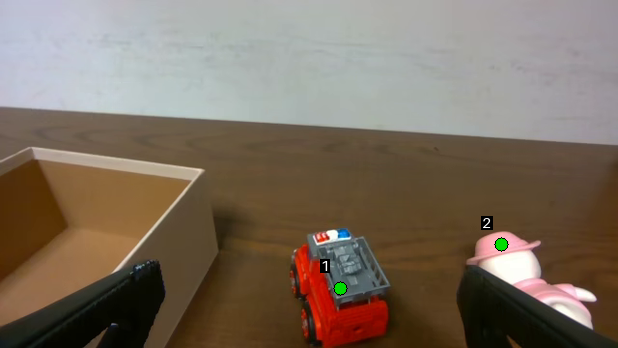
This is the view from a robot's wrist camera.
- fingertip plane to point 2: 16.2 cm
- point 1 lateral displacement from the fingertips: right by 2.3 cm
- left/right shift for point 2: right by 17.9 cm
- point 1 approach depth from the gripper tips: 9.3 cm
